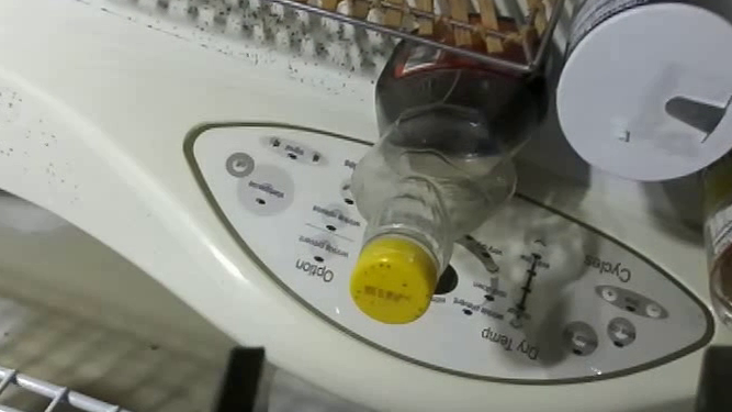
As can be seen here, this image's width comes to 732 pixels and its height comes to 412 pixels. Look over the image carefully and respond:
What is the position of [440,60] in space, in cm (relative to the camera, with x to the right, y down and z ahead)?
(4.1, -7.9, 45.6)

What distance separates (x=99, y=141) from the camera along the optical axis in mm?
521

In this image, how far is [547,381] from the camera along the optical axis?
0.480 metres

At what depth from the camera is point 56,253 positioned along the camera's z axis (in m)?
0.857

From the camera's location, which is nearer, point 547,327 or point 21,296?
point 547,327

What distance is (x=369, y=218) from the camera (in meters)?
0.388

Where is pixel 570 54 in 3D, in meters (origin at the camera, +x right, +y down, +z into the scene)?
(0.090, -0.066, 0.368)

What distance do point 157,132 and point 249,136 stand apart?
2.35 inches

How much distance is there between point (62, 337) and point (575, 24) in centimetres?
60.2

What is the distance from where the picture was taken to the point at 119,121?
525 millimetres

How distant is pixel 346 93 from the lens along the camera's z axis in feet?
1.817

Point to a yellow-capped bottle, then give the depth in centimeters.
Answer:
(396,278), 32.5 centimeters

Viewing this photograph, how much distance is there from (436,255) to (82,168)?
0.292m

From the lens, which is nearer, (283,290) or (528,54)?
(528,54)

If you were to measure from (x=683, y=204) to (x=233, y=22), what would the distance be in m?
0.320

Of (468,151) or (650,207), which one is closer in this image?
(468,151)

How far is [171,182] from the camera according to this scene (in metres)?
0.510

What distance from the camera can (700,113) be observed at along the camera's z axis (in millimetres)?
369
